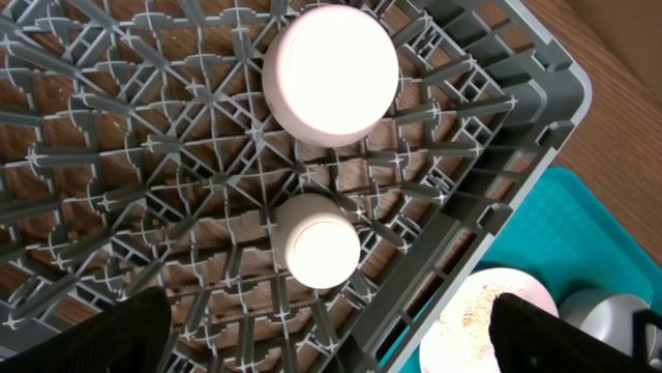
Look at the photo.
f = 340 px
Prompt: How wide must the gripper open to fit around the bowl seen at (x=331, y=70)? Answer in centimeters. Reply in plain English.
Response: The bowl seen at (x=331, y=70) is approximately 11.0 centimeters in width.

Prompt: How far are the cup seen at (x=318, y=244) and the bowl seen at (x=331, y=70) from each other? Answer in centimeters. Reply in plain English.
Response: Measured in 3D, the distance from the cup seen at (x=318, y=244) to the bowl seen at (x=331, y=70) is 12.9 centimeters.

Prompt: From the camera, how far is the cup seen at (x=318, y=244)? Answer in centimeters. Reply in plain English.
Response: The range from the camera to the cup seen at (x=318, y=244) is 24.2 centimeters.

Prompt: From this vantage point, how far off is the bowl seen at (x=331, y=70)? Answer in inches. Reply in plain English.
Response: Relative to the camera, the bowl seen at (x=331, y=70) sits at a depth of 10.0 inches.

